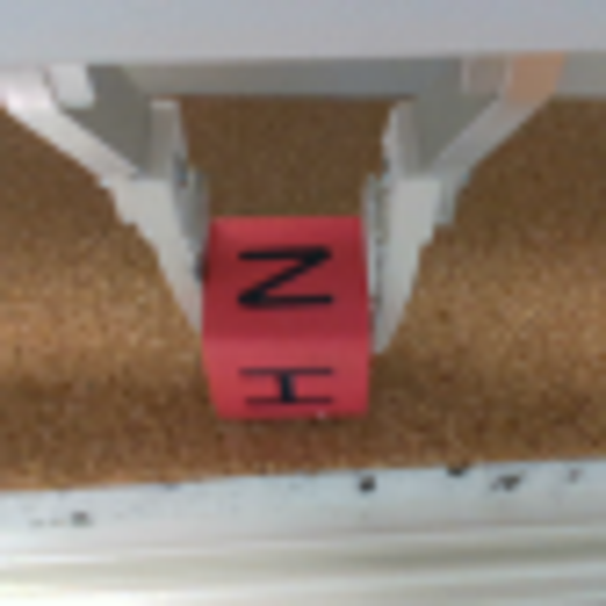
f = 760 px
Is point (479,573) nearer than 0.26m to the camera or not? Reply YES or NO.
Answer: YES
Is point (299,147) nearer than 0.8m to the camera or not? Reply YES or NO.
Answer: YES
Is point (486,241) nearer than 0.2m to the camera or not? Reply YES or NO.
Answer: NO
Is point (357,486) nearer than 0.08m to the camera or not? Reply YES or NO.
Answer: NO
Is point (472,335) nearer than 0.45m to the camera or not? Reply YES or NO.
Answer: YES
